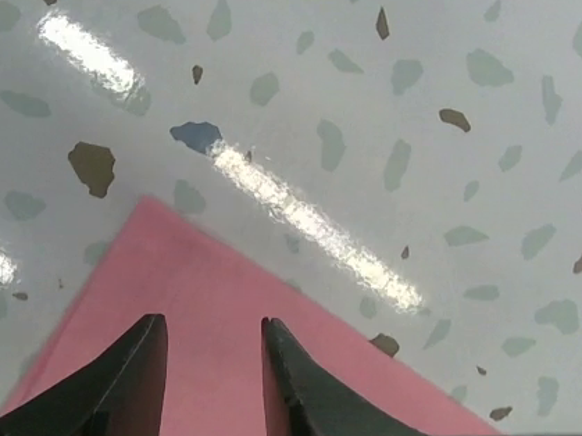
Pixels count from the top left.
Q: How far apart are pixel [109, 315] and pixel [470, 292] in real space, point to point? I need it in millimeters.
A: My estimate is 143 millimeters.
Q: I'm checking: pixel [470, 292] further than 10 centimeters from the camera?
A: yes
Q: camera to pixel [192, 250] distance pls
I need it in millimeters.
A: 196 millimeters, roughly.
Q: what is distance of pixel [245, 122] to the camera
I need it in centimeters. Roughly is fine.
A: Estimated at 19 centimeters.
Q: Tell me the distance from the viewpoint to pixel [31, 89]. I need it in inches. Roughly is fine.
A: Roughly 7 inches from the viewpoint.
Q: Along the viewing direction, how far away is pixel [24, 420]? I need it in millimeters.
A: 75 millimeters or so.
